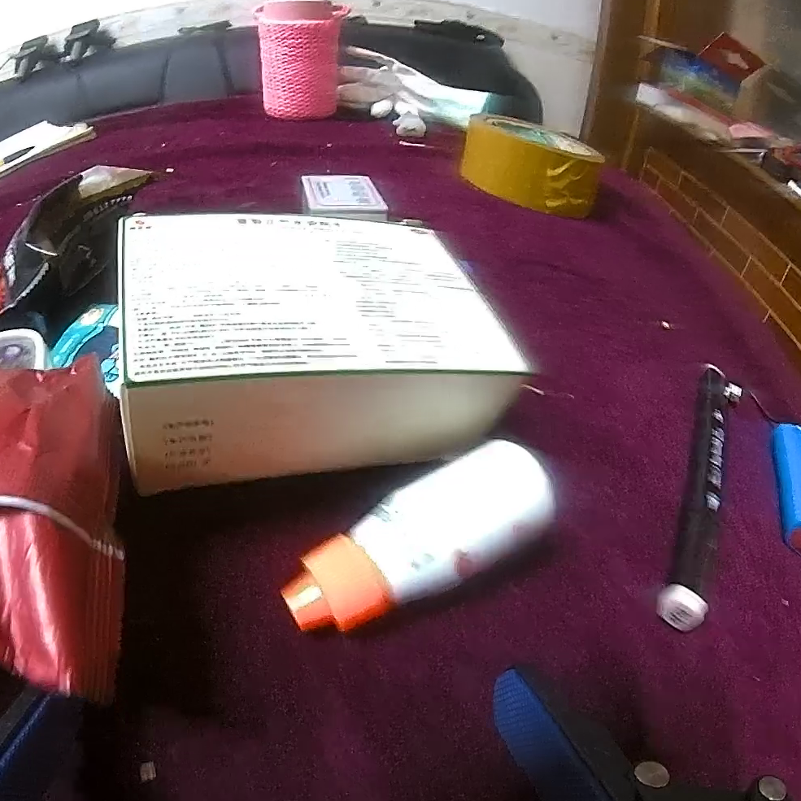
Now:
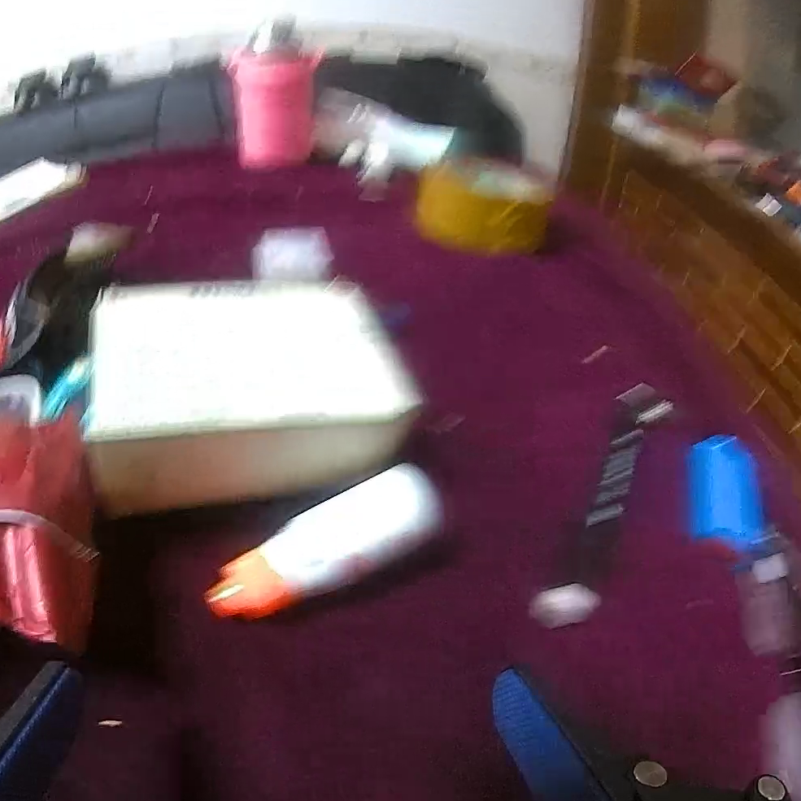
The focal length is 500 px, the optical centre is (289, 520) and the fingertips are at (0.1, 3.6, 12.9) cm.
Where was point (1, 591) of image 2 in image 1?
out of view
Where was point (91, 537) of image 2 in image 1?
[114, 530]
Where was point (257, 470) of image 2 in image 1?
[335, 436]
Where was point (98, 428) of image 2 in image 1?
[125, 373]
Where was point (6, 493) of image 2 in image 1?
out of view
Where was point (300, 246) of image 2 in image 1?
[349, 187]
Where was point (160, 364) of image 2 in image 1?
[207, 295]
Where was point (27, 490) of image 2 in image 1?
[25, 463]
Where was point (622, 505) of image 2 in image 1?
[717, 494]
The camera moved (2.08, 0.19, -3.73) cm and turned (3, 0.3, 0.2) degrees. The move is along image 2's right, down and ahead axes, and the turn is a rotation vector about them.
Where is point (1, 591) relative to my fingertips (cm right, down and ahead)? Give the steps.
In image 1: out of view, so can't triangulate
Depth ~ 10.9 cm
Right of the camera ~ -7.2 cm
Down from the camera ~ 1.8 cm
Offset = (right, down, depth) - fingertips = (-7.2, 1.8, 10.9) - (0.1, 3.6, 12.9) = (-7.3, -1.8, -2.0) cm
Between the fingers? no
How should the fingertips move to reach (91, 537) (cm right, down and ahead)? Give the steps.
In image 1: (114, 530)
Lens distortion: too large to triangulate
Depth ~ 13.3 cm
Right of the camera ~ -5.6 cm
Down from the camera ~ 0.5 cm
Offset = (right, down, depth) - fingertips = (-5.6, 0.5, 13.3) - (0.1, 3.6, 12.9) = (-5.7, -3.1, 0.4) cm
Between the fingers? no
